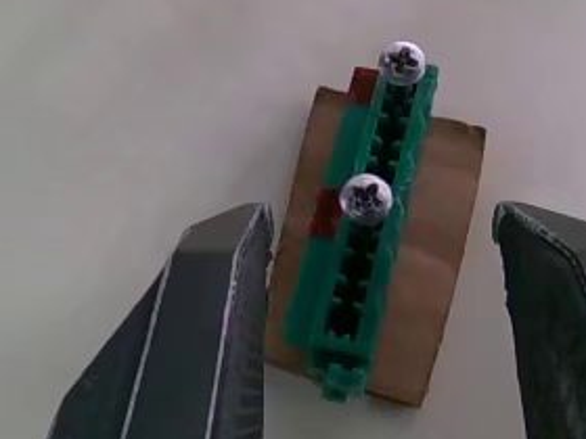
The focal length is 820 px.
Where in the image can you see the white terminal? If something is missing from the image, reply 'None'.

None

Which is closer to the camera if you compare the green screw terminal and the surface at (162, 391)? Answer in a sentence. If something is missing from the image, reply 'None'.

The surface at (162, 391) is closer to the camera.

